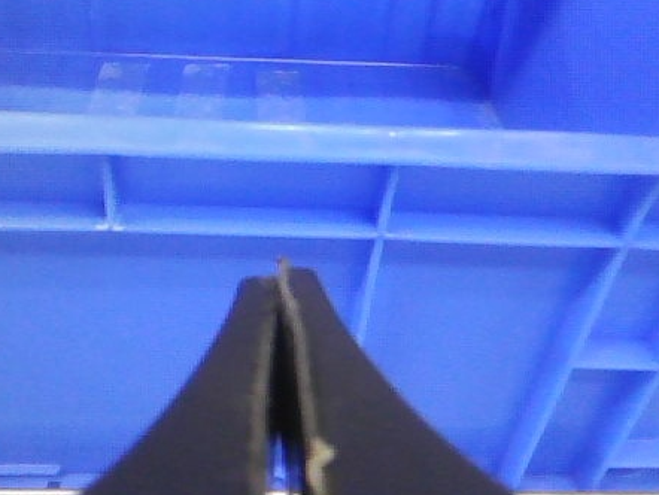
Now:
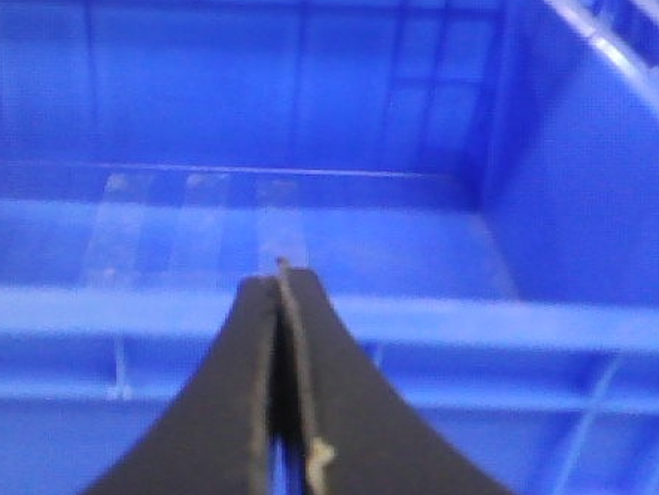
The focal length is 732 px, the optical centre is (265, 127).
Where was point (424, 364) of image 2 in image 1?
[441, 199]
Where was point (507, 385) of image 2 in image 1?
[531, 223]
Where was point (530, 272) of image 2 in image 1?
hidden
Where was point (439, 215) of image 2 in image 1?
[446, 105]
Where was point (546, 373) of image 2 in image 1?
[575, 209]
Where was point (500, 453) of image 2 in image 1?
[518, 301]
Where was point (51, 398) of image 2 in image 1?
[35, 237]
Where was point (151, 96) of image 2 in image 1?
out of view
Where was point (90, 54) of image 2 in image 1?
out of view
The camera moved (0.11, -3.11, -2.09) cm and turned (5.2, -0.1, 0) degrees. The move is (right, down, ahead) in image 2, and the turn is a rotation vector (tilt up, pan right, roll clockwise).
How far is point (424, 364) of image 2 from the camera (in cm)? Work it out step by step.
In image 1: (441, 199)
Lens distortion: small
With the camera's turn undone = (441, 199) rotated by (-5.2, 0.1, 0) degrees = (445, 267)
Disparity in y = 267 − 364 = -97 px
Pixels from centre = 267 − 127 = 140 px
Depth = (focal length × move down − pixels from centre × move ahead) ÷ disparity = (732 × (-3.11) − 140 × (-2.09)) ÷ (-97) = (-2276.52 − (-292.6)) ÷ (-97) = -1983.92 ÷ (-97) = 20.5 cm
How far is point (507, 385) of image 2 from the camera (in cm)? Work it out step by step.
In image 1: (531, 223)
Lens distortion: small
With the camera's turn undone = (531, 223) rotated by (-5.2, 0.1, 0) degrees = (537, 292)
Disparity in y = 292 − 385 = -93 px
Pixels from centre = 292 − 127 = 165 px
Depth = (focal length × move down − pixels from centre × move ahead) ÷ disparity = (732 × (-3.11) − 165 × (-2.09)) ÷ (-93) = (-2276.52 − (-344.85)) ÷ (-93) = -1931.67 ÷ (-93) = 20.8 cm
